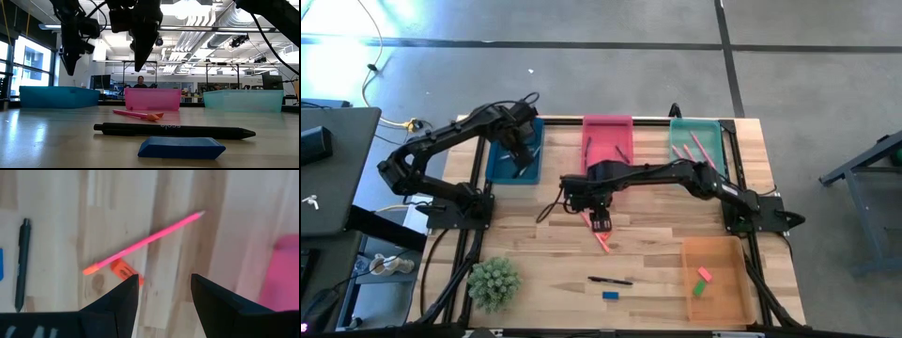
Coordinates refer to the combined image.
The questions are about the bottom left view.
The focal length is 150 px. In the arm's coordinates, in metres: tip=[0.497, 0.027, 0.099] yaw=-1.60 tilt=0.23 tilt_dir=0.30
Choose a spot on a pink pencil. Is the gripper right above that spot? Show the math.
Pink pencil: at (145, 240)
Spot straight below the gripper: (165, 256)
Error right in the picture ≈ -0.028 m
Error up in the picture ≈ 0.022 m
Picture right, in the arm's axes = (cos(yaw), sin(yaw)) = (cos(-1.60), sin(-1.60)) = (-0.029, -1.000)
Picture up, in the arm's axes = (-sin(yaw), cos(yaw)) = (1.000, -0.029)
Move = error right × picture right + error up × picture up = -0.028 × (-0.029, -1.000) + 0.022 × (1.000, -0.029) = (0.023, 0.027) m
Target = tip + move = (0.497, 0.027) + (0.023, 0.027) = (0.520, 0.054) m
Distance to move = √(0.023² + 0.027²) = 0.035 m
Lined up (within 0.02 m)? 0.035 ≥ 0.02, so no
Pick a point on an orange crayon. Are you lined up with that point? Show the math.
Orange crayon: at (124, 270)
Spot straight below the gripper: (165, 256)
Error right in the picture ≈ -0.056 m
Error up in the picture ≈ -0.019 m
Picture right, in the arm's axes = (cos(yaw), sin(yaw)) = (cos(-1.60), sin(-1.60)) = (-0.029, -1.000)
Picture up, in the arm's axes = (-sin(yaw), cos(yaw)) = (1.000, -0.029)
Move = error right × picture right + error up × picture up = -0.056 × (-0.029, -1.000) + (-0.019) × (1.000, -0.029) = (-0.017, 0.057) m
Target = tip + move = (0.497, 0.027) + (-0.017, 0.057) = (0.480, 0.084) m
Distance to move = √((-0.017)² + 0.057²) = 0.059 m
Lined up (within 0.02 m)? 0.059 ≥ 0.02, so no
